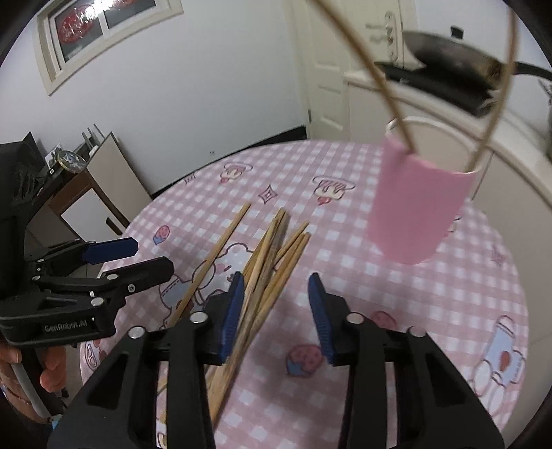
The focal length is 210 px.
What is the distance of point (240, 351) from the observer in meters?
0.15

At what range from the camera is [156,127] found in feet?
3.87

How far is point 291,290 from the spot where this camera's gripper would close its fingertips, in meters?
0.06

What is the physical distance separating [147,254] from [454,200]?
0.32m

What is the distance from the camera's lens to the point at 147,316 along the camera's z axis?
18.5 centimetres

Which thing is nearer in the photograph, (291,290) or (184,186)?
(291,290)

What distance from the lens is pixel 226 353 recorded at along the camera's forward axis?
0.219 ft

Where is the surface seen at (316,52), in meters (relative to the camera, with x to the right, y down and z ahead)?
(0.263, -1.097, 1.013)

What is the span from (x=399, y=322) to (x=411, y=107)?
0.39 metres

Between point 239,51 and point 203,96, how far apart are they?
0.41 meters

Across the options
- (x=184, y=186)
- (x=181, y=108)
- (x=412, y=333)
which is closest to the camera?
(x=412, y=333)

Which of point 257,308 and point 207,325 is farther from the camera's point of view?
point 257,308

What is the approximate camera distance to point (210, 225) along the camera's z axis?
254mm

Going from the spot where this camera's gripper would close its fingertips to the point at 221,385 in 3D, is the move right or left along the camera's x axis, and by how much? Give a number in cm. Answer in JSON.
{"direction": "left", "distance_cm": 4.3}

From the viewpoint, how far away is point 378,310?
6.03 inches

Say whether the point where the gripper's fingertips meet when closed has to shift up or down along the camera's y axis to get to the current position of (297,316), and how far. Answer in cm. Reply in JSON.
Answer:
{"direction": "down", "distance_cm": 3.9}

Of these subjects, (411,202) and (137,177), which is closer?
(411,202)

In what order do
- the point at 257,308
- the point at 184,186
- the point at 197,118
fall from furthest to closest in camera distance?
the point at 197,118 > the point at 184,186 > the point at 257,308

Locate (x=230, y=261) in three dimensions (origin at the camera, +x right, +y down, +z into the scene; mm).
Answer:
(-46, 37, 215)

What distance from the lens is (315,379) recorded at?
0.420 ft

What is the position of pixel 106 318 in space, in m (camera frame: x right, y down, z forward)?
(-0.082, 0.046, 0.072)

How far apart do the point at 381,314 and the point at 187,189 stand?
30.9 centimetres

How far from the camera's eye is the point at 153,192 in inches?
57.95

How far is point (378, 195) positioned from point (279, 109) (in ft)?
5.22

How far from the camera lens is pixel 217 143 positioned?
1479 mm

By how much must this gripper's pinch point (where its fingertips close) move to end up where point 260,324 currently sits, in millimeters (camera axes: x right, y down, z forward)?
(-13, 47, 37)

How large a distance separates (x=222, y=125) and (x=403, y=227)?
59.90 inches
